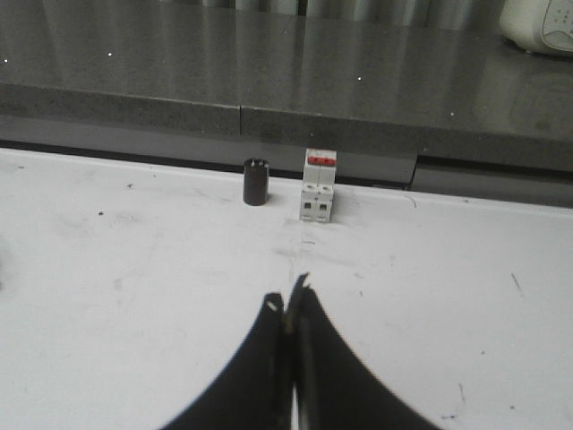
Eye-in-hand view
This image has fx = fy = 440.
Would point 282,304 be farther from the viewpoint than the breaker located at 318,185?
no

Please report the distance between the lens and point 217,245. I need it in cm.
46.4

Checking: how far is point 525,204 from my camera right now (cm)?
57.4

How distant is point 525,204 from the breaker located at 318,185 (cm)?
28.5

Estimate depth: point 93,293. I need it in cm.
39.6

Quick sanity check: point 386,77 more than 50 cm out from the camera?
yes

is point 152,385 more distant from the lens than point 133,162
no

